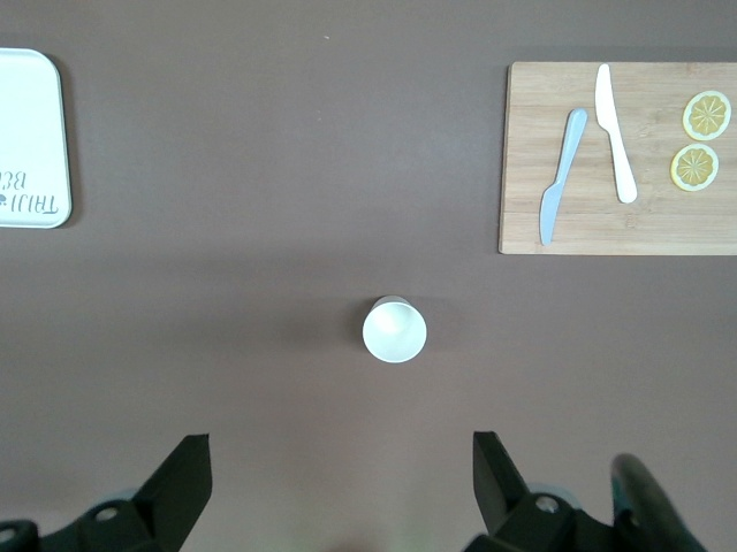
i need the depth for the point at (394,115)
Use centimetres. Number only.
56.7
How far apart are the point at (212,439) and the point at (93,247) in real space, point to point, in centimetres? Number only.
31.7
Tell me the distance from the viewpoint to the point at (93,247). Use centimetres. Number only.
59.8
what depth is the point at (567,236) at
Use centimetres. Number only.
58.1
